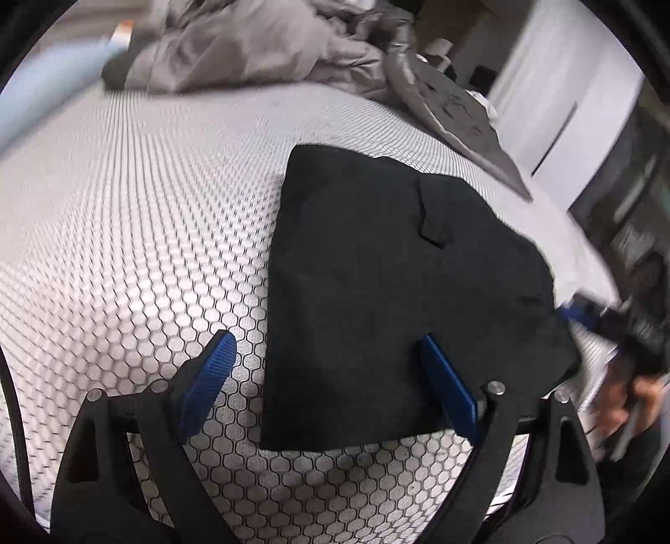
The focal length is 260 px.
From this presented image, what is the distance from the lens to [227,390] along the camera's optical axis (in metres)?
0.12

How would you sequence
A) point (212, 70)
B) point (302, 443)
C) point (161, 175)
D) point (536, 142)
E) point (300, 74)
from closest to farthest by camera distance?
point (302, 443) → point (161, 175) → point (212, 70) → point (300, 74) → point (536, 142)

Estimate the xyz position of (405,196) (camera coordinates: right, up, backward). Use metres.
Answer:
(0.073, 0.065, -0.236)

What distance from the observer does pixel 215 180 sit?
238 mm

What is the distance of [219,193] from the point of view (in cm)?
22.6

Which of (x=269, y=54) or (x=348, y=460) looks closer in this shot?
(x=348, y=460)

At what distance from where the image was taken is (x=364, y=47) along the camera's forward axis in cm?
61.8

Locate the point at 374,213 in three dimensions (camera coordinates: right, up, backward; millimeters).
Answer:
(37, 42, -213)

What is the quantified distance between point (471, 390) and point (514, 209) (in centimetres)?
69.0

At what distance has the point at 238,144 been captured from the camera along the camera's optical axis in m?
0.30

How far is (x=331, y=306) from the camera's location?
0.493ft

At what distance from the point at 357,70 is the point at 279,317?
0.85 metres

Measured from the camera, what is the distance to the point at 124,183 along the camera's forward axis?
19.3 cm

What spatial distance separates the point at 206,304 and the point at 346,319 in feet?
0.30

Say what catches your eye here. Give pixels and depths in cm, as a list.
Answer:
- honeycomb-patterned bed (147, 251): 15.8 cm
- black pants (377, 285): 16.9 cm

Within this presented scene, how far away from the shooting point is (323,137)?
0.41 m

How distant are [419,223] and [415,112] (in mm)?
608

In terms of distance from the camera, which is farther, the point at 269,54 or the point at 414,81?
the point at 414,81
